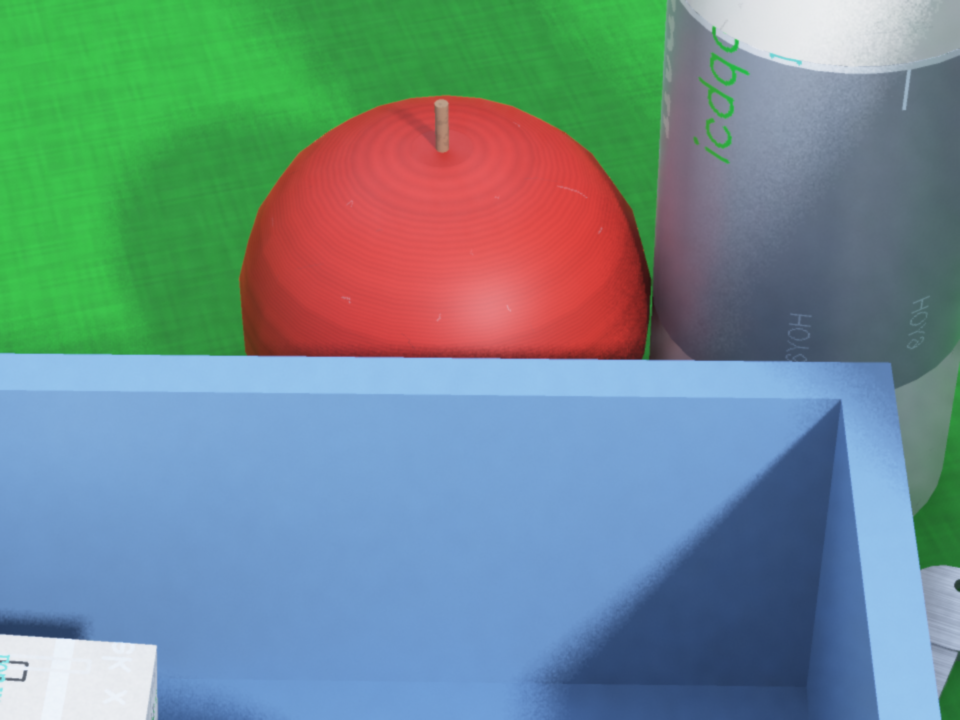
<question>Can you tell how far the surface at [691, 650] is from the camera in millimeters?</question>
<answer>462</answer>
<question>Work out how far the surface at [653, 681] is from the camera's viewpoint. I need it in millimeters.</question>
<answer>468</answer>
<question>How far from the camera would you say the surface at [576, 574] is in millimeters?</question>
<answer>450</answer>
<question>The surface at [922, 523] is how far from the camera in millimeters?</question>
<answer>503</answer>
